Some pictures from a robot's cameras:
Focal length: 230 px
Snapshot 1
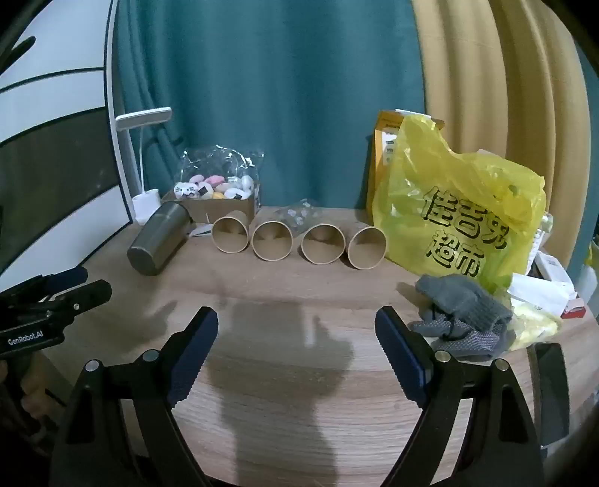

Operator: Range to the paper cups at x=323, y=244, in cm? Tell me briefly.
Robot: Roughly 41.6 centimeters.
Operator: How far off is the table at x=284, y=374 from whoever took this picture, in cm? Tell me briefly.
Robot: Depth: 22.2 centimeters.
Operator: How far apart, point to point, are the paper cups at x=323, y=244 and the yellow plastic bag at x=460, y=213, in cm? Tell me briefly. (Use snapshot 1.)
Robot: Approximately 24.7 centimeters.
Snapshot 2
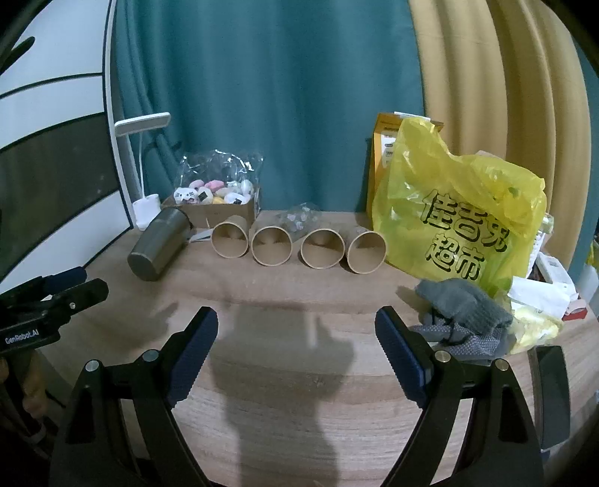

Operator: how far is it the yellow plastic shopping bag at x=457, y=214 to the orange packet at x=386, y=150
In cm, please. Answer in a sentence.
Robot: I'd say 20.2 centimeters.
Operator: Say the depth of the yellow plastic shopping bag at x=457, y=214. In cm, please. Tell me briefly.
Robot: 30.1 centimeters.
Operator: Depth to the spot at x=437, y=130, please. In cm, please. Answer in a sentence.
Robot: It's 36.2 centimeters away.
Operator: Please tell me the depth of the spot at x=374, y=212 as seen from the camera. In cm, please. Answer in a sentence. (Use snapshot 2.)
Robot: The spot at x=374, y=212 sits about 42.0 centimeters away.
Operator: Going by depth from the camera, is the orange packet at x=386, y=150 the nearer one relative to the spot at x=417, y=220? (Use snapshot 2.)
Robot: No
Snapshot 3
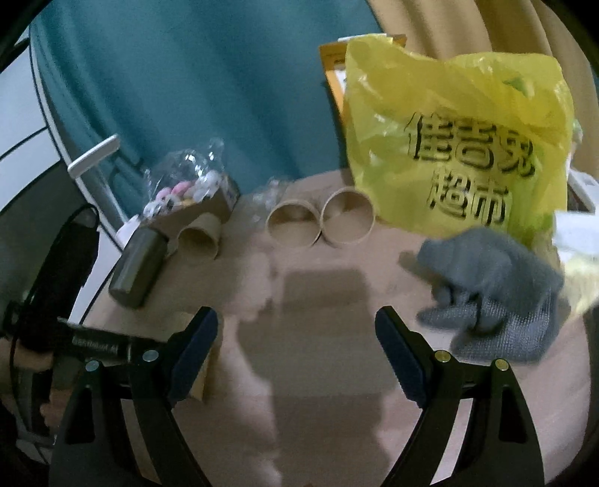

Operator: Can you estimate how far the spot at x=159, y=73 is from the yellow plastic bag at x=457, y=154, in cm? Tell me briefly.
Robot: roughly 57.6 centimeters
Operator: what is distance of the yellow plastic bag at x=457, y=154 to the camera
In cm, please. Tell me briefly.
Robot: Depth: 19.5 centimeters.
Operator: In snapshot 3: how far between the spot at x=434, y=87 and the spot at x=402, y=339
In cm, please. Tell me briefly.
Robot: Roughly 21.9 centimeters.
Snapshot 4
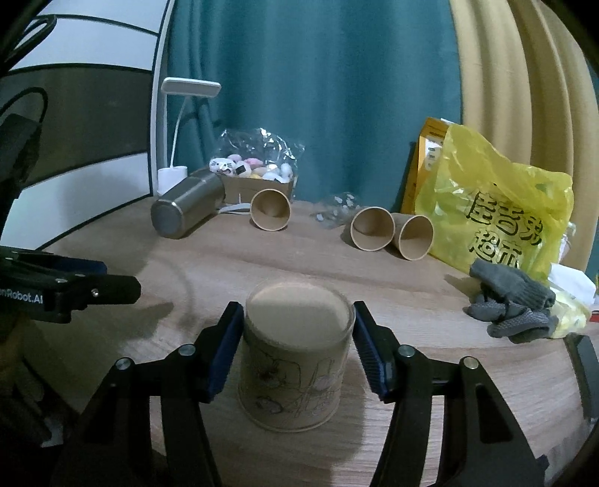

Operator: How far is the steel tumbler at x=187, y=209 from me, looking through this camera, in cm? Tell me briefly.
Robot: Around 32.2 centimeters.
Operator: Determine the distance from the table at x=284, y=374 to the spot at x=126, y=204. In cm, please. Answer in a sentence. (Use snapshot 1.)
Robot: That's roughly 64.2 centimeters.
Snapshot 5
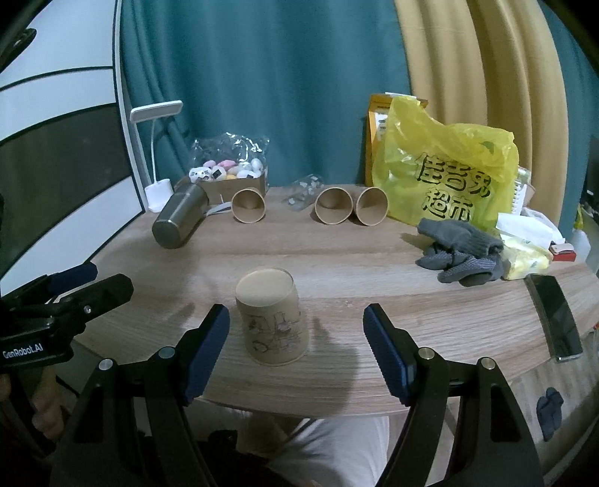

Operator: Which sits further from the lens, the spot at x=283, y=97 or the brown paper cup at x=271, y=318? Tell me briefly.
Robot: Probably the spot at x=283, y=97.
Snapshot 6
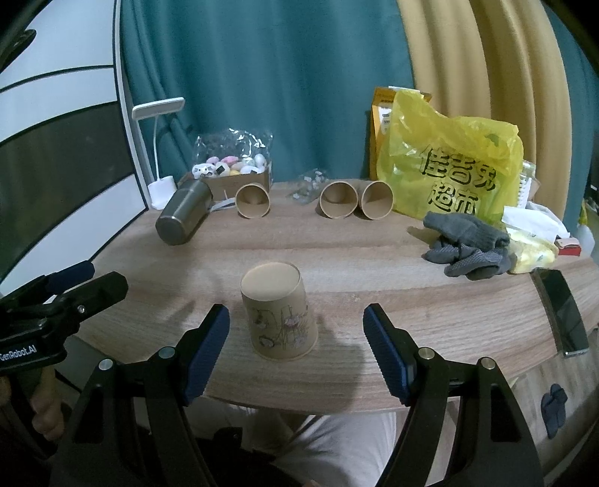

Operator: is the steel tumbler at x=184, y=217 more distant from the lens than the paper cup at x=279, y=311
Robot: Yes
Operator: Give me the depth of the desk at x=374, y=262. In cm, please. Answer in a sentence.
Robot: Its depth is about 31.7 centimeters.
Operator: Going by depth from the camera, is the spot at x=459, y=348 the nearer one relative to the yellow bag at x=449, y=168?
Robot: Yes
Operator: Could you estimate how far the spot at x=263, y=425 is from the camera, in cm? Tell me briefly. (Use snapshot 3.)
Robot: 15.3 centimeters.
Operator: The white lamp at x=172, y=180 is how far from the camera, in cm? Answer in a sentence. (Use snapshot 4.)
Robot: I'd estimate 54.5 centimeters.
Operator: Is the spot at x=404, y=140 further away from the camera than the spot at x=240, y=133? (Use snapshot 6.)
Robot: No
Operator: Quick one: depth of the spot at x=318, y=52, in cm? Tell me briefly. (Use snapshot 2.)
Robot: About 37.6 centimeters from the camera.
